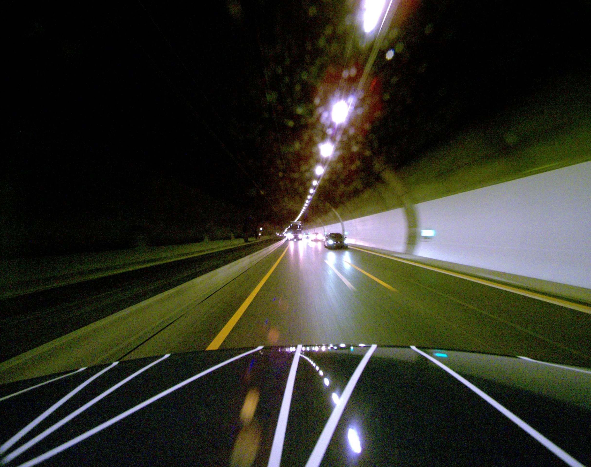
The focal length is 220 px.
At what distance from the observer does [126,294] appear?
6.66 metres

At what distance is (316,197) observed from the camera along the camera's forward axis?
3425 centimetres

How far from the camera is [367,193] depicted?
18.1m

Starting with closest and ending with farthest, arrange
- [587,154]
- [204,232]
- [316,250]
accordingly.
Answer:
[587,154] → [316,250] → [204,232]

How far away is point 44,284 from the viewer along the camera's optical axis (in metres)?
7.96

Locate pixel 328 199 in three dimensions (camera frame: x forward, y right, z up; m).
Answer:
(30.73, 4.64, 4.75)

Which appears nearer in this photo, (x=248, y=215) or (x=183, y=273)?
(x=183, y=273)

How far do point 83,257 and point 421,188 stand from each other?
647 inches

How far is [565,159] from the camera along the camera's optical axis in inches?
207

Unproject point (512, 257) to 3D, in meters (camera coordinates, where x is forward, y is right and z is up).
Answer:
(6.97, 7.08, -0.77)

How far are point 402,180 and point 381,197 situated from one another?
397 centimetres

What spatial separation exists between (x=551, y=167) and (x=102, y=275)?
16.0 m

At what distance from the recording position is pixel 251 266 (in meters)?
9.87

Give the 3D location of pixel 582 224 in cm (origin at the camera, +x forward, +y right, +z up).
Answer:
(525, 708, 23)

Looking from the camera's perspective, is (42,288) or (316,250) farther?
(316,250)

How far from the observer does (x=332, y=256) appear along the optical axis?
1490cm

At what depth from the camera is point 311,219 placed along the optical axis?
66678 mm

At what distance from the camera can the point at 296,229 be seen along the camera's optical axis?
46727 millimetres

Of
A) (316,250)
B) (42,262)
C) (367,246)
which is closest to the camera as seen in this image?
(42,262)

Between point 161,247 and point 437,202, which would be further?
point 161,247

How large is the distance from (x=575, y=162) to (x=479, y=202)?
124 inches

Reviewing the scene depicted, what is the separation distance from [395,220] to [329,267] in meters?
8.33

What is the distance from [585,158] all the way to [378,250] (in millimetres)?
12865
